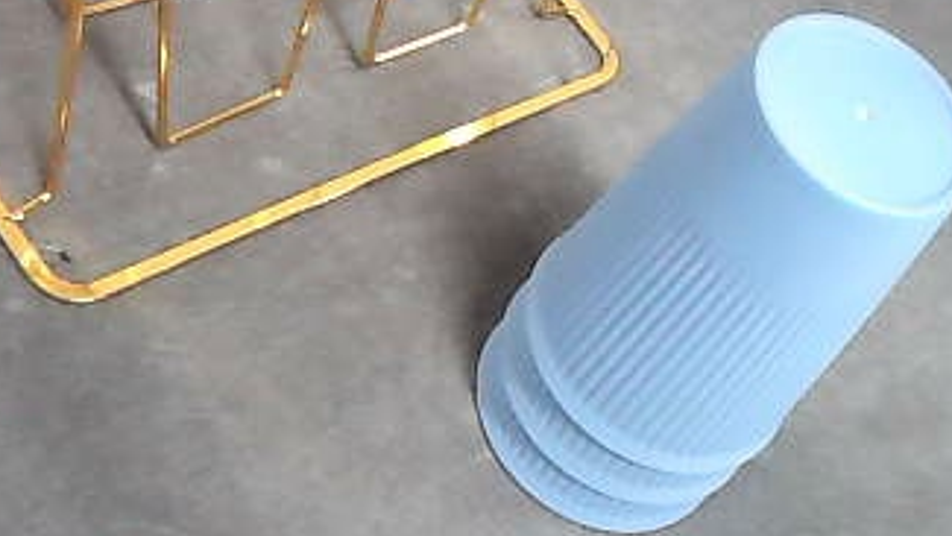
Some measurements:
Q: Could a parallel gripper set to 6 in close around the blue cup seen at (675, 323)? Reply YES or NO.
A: YES
